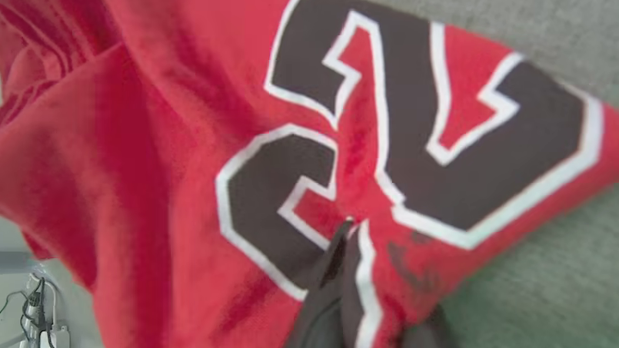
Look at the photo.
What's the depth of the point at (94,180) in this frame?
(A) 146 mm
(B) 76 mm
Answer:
(A) 146 mm
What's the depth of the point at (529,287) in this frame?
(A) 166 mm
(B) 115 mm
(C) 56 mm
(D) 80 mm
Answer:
(D) 80 mm
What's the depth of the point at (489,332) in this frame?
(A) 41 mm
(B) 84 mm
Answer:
(B) 84 mm
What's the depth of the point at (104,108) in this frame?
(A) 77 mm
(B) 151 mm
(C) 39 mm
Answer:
(B) 151 mm
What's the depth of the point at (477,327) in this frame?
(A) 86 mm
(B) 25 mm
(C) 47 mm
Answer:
(A) 86 mm
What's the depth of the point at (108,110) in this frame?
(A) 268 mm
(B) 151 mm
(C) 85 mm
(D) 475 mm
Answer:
(B) 151 mm
